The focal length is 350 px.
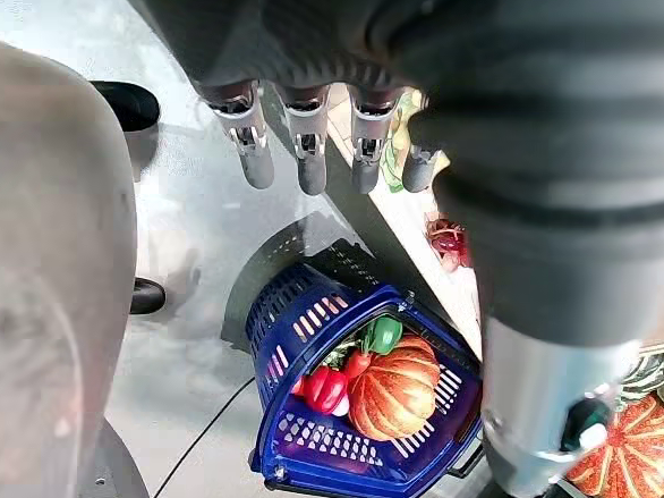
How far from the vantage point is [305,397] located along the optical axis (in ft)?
2.051

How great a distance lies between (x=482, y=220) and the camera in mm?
59

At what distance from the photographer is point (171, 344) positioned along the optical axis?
0.694m

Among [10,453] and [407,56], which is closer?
[407,56]

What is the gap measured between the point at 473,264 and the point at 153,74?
2.216 feet

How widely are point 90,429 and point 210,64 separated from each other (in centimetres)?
12.0

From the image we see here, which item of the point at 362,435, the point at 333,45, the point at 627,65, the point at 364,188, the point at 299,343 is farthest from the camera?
the point at 362,435

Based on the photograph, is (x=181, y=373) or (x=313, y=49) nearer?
(x=313, y=49)

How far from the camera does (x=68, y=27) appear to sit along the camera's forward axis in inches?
21.60

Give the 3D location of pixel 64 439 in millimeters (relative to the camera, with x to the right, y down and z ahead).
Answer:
(-78, 56, 102)

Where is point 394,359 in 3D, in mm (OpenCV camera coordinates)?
(106, 186, 587)

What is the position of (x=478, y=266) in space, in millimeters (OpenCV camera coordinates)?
(27, 3, 65)

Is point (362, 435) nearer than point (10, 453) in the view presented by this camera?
No

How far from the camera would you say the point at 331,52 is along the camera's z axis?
68 millimetres

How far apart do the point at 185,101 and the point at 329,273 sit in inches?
16.57

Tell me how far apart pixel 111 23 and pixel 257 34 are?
0.663m

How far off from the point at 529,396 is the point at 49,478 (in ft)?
0.414

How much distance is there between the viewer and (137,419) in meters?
0.701

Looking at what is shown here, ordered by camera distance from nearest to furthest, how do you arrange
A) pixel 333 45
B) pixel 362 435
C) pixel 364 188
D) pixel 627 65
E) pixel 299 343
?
pixel 627 65, pixel 333 45, pixel 364 188, pixel 299 343, pixel 362 435

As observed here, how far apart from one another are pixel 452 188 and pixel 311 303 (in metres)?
0.467

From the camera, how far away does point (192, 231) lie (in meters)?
0.664

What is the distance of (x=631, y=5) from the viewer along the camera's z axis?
0.038 m

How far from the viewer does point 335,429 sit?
611 mm
